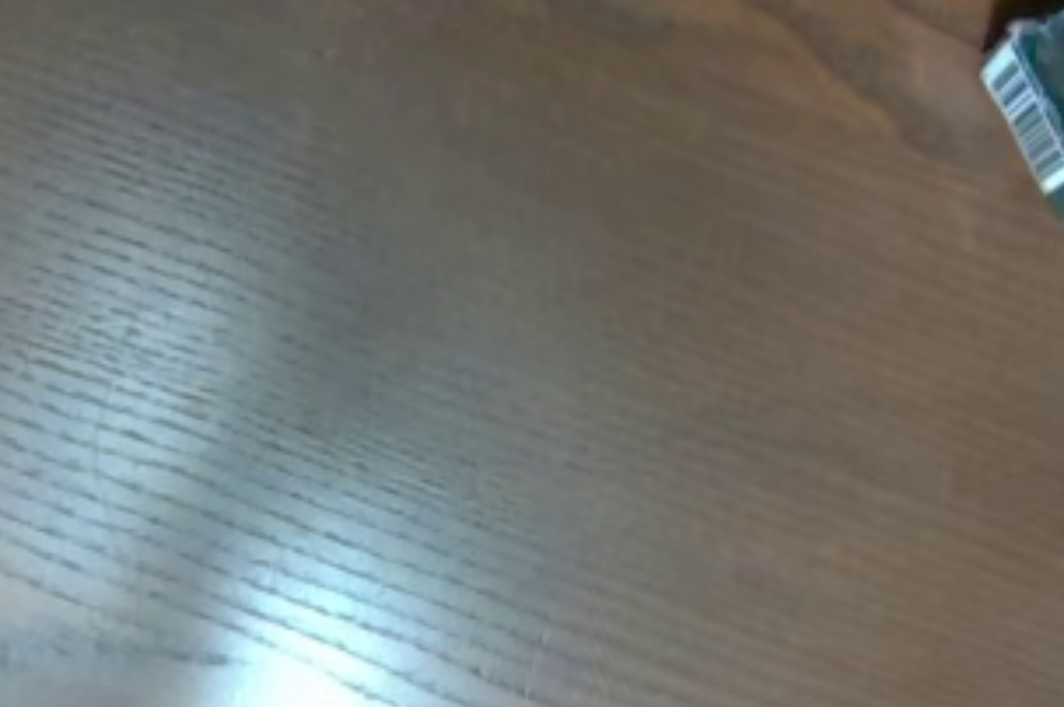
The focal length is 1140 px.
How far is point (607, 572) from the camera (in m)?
0.293
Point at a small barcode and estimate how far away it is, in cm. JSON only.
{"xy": [1013, 89], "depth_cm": 23.0}
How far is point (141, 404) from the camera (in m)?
0.277
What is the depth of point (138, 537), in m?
0.291
